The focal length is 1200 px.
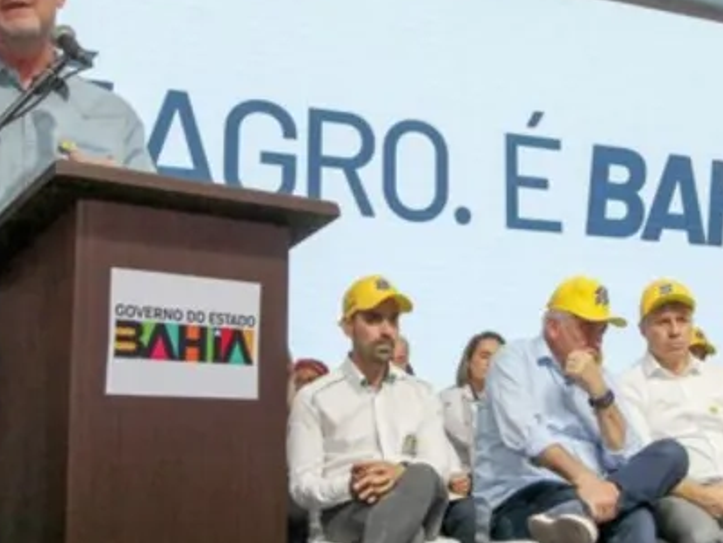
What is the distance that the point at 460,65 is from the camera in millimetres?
4419

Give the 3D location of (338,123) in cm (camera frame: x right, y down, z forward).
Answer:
(-8, -52, 420)

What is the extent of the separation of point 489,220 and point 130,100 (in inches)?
53.6

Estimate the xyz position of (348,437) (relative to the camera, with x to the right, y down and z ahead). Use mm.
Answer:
(-33, 448, 3251)

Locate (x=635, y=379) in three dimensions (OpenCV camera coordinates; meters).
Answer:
(0.83, 0.33, 3.63)

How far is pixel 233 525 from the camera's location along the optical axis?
1.50m

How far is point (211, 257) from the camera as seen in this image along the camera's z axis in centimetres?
154

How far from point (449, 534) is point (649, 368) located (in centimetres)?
84

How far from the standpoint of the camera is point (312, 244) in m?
4.07

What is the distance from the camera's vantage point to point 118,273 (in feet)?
4.82

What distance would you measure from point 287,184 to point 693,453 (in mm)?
1579

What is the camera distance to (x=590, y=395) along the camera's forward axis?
10.9 feet

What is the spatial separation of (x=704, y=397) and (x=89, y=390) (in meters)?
2.57

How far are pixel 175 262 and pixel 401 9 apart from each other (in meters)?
3.02

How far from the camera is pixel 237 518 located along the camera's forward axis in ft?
4.94

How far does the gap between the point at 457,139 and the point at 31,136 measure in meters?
2.23

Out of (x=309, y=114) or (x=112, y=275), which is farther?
(x=309, y=114)

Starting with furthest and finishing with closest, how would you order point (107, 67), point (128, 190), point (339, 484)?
1. point (107, 67)
2. point (339, 484)
3. point (128, 190)

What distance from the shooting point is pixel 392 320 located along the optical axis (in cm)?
346

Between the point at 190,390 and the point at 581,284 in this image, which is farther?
the point at 581,284

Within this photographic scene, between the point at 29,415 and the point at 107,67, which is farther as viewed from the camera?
the point at 107,67

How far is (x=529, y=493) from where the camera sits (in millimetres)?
3241

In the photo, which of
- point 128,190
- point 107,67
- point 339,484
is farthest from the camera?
point 107,67
